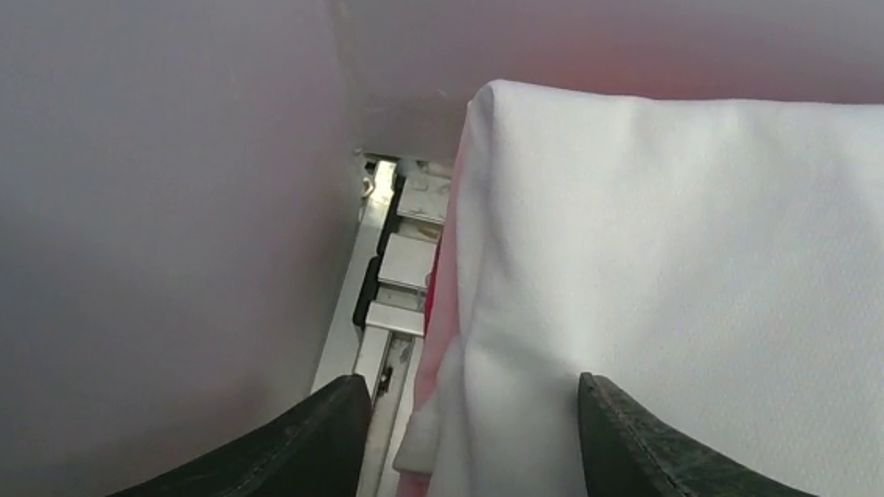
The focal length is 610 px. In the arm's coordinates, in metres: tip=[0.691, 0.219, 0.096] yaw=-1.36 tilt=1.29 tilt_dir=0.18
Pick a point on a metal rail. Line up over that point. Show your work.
Metal rail: pixel (374, 307)
Spot straight below the gripper: (470, 389)
Offset right in the picture ≈ -0.032 m
Offset up in the picture ≈ 0.051 m
Picture right, in the arm's axes = (cos(yaw), sin(yaw)) = (cos(-1.36), sin(-1.36)) = (0.209, -0.978)
Picture up, in the arm's axes = (-sin(yaw), cos(yaw)) = (0.978, 0.209)
Move = offset right × picture right + offset up × picture up = -0.032 × (0.209, -0.978) + 0.051 × (0.978, 0.209) = (0.043, 0.042) m
New position = tip + move = (0.691, 0.219) + (0.043, 0.042) = (0.734, 0.261) m
Length of the move = √(0.043² + 0.042²) = 0.060 m
Lined up before moving (within 0.02 m)? 0.060 ≥ 0.02, so no
